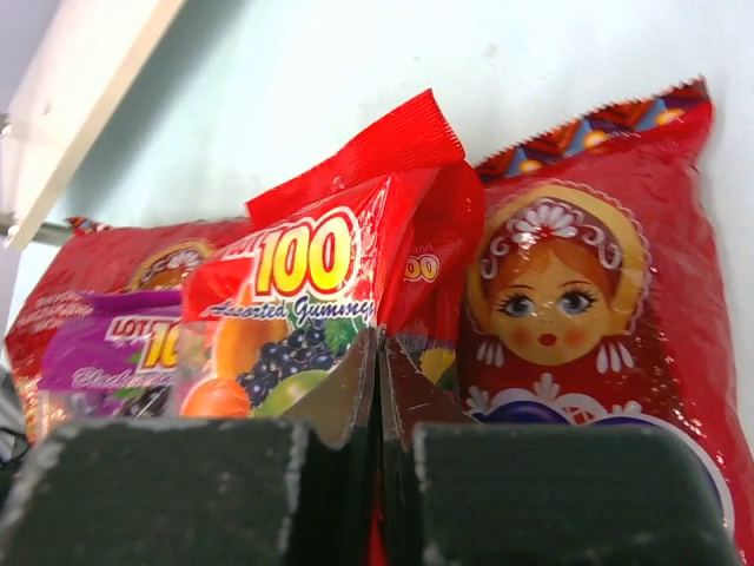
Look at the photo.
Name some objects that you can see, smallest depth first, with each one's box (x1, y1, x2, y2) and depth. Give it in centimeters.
- purple gummy candy bag: [39, 291, 180, 435], 24.4 cm
- red doll candy bag: [6, 218, 249, 441], 33.2 cm

